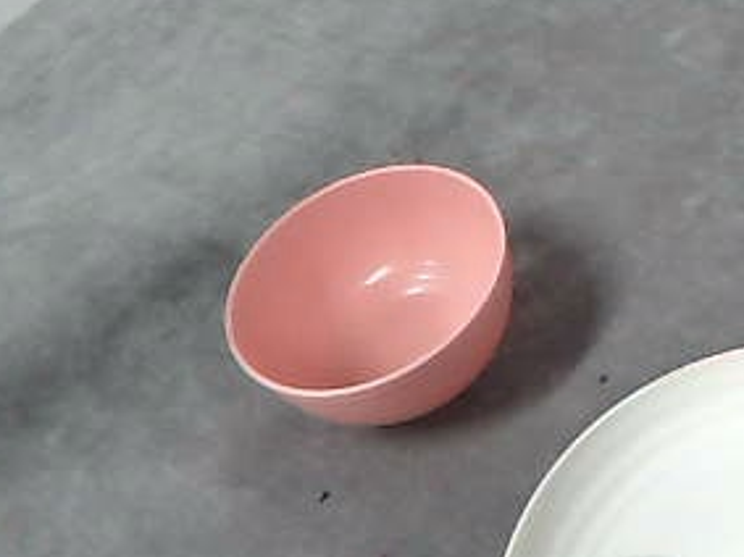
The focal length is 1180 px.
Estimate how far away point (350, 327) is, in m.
0.525
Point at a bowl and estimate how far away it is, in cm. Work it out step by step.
Position in the image: (372, 295)
Opposite edges: (227, 295), (511, 295)
Span in pixels = 511 - 227 = 284 px
Real span ~ 12.0 cm
Distance from the camera = focal length * real span / span in pixels = 1180 * 12.0 / 284 = 49.9 cm
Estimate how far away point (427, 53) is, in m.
0.651
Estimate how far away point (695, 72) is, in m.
0.576
